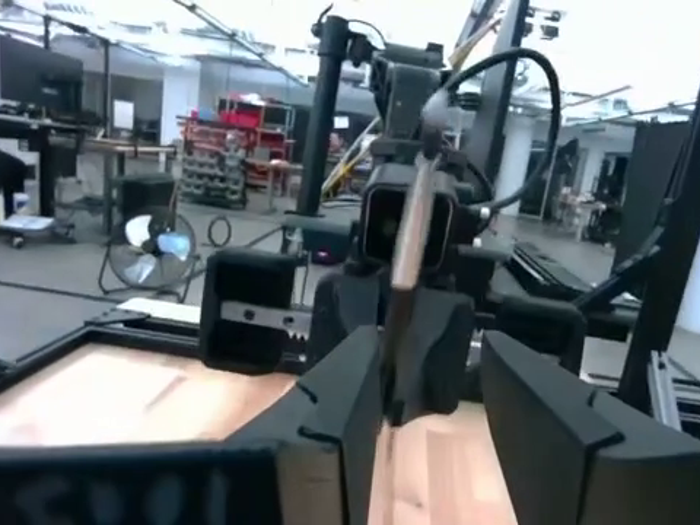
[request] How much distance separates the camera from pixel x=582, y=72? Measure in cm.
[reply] about 426.8 cm
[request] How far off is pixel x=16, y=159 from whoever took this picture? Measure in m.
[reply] about 3.970 m
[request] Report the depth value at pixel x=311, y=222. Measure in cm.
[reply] about 96.3 cm
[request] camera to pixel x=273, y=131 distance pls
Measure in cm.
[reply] about 525.9 cm
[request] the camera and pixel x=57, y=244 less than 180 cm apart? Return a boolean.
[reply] false
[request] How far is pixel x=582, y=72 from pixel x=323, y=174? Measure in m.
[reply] about 4.283 m
